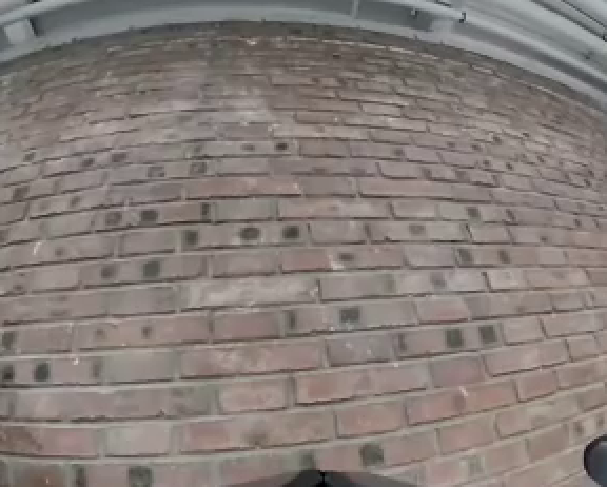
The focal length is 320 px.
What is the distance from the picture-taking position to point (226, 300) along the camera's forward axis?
0.54 metres

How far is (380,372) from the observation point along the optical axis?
0.49 m

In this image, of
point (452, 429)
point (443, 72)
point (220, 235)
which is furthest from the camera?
point (443, 72)

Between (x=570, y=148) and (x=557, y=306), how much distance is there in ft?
2.49

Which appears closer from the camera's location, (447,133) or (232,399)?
(232,399)

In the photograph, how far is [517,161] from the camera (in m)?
0.87

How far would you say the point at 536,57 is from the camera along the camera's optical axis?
1.29m

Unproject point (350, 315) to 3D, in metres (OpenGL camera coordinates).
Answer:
(0.083, -0.125, -0.544)

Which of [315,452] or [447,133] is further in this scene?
[447,133]

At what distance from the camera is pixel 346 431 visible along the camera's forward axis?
43.5cm

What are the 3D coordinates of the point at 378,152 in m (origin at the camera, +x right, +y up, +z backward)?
(0.180, 0.227, -0.781)

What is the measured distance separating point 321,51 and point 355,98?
28.4 cm

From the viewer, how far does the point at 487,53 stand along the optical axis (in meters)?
1.28

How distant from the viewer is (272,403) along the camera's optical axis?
0.45m

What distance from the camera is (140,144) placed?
726 millimetres

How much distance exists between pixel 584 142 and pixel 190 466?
65.69 inches

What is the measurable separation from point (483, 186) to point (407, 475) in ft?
2.33

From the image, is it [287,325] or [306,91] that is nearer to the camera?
[287,325]

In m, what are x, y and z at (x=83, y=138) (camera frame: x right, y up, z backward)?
(-0.548, 0.285, -0.734)

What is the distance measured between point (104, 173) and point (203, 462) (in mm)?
631

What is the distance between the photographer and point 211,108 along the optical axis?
812mm

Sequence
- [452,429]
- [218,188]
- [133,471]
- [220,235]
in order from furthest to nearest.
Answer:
1. [218,188]
2. [220,235]
3. [452,429]
4. [133,471]

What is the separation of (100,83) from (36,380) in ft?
2.77
